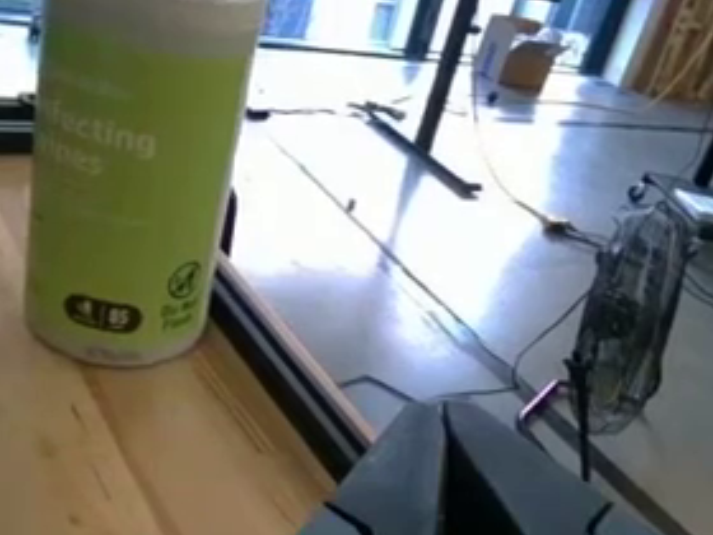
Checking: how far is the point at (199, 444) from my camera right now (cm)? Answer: Approximately 42.9 centimetres.
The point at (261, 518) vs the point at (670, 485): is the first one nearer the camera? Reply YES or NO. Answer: YES.
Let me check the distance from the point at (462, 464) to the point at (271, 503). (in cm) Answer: Approximately 33.8 centimetres.
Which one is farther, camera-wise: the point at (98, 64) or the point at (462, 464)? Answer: The point at (98, 64).
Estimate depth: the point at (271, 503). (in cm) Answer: Approximately 40.5 centimetres.
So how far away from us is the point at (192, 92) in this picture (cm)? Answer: Approximately 39.6 centimetres.
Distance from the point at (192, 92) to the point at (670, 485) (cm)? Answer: Approximately 183.2 centimetres.
